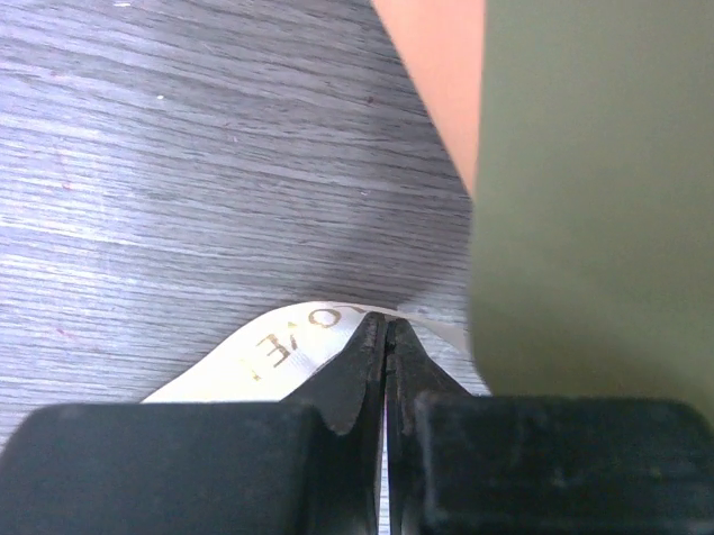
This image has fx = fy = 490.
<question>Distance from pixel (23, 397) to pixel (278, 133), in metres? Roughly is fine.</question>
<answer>I get 0.10 m.</answer>
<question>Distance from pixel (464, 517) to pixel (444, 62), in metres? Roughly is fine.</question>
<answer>I get 0.13 m.</answer>
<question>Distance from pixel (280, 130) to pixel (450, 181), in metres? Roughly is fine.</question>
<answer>I get 0.05 m.</answer>
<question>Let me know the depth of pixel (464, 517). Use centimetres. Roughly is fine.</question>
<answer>It's roughly 3 cm from the lens.</answer>
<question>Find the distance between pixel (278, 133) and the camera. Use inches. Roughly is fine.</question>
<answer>The depth is 5 in.</answer>
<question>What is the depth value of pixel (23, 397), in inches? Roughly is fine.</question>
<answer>I'd say 6 in.</answer>
